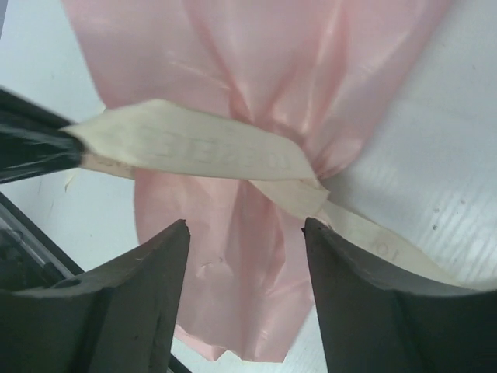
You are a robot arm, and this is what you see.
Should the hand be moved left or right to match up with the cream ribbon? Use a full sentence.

To bring the tool in line with the cream ribbon, nudge it left.

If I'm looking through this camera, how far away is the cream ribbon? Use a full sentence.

The camera sees the cream ribbon at a depth of 108 mm.

